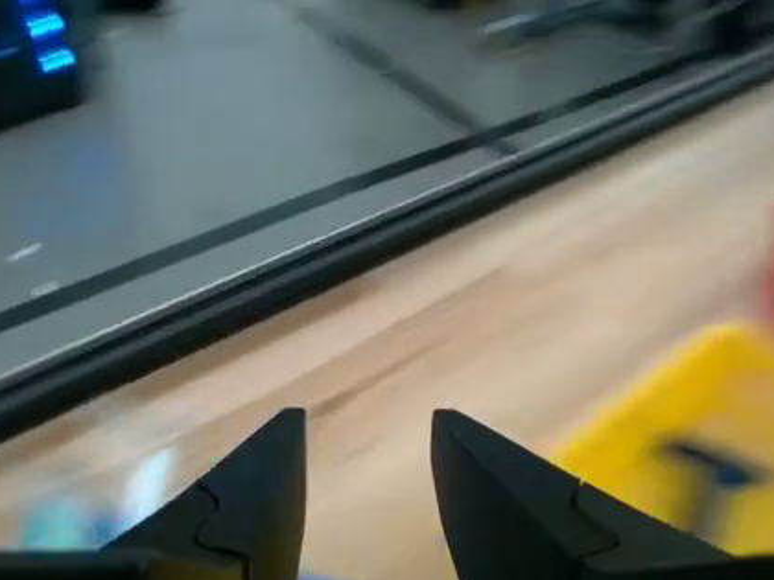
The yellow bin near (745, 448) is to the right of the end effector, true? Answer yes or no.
yes
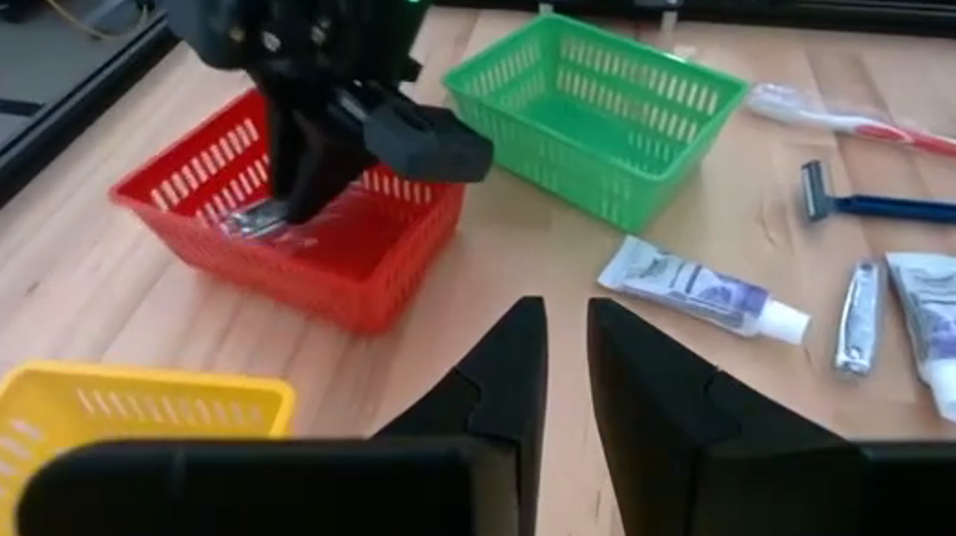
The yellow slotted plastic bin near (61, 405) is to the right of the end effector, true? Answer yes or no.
no
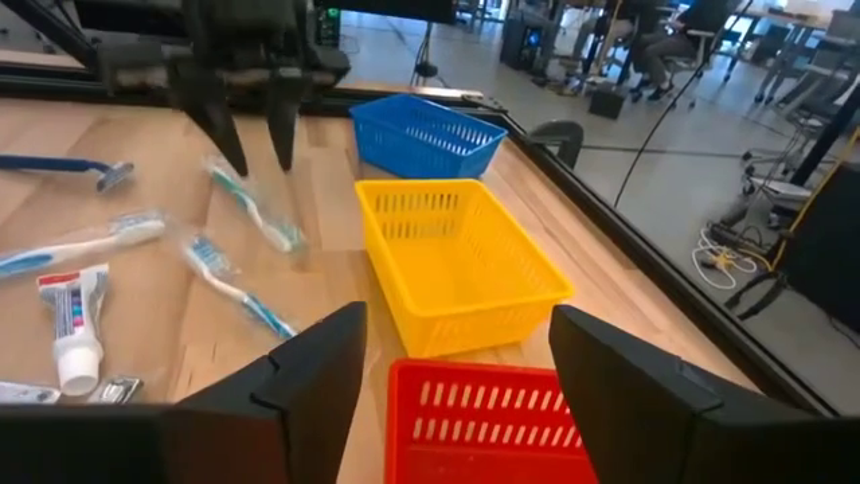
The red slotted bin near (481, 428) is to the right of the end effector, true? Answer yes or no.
yes
